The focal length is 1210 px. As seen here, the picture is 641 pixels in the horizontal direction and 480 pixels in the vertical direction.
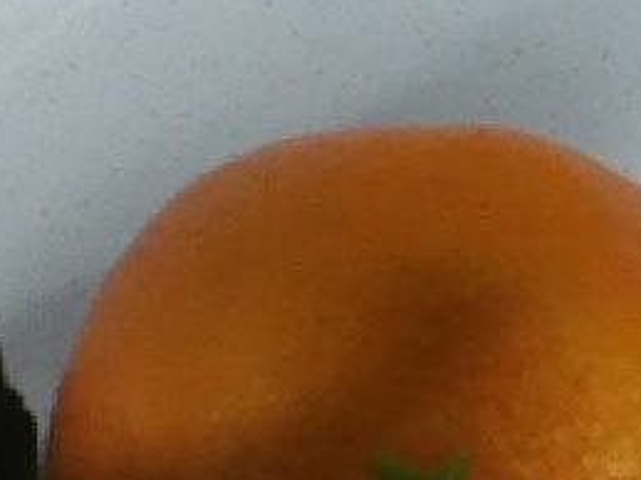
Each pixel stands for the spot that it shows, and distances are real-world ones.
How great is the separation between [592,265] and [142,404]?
0.116 ft

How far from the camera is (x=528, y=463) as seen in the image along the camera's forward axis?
0.274 feet

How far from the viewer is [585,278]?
0.090m

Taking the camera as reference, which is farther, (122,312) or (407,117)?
(407,117)

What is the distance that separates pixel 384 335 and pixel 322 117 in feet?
0.274

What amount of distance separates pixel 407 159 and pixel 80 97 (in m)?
0.078

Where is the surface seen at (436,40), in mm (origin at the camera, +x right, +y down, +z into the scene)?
(16, -28, 171)

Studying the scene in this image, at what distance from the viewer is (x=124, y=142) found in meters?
0.167

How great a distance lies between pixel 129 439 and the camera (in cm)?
9.3

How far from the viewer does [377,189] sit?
0.097 m

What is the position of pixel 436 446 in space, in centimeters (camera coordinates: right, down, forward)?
(0.8, 1.4, 8.4)

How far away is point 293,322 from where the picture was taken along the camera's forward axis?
0.090 meters

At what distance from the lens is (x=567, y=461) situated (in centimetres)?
8.3

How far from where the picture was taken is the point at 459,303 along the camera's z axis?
88 millimetres

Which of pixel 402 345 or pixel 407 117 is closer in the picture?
pixel 402 345

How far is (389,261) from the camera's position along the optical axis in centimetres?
9.1

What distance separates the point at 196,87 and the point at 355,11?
2.5cm

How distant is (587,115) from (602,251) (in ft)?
0.262

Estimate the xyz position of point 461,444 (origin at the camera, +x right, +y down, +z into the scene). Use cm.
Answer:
(1.0, 1.4, 8.4)

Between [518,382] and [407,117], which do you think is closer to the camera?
[518,382]
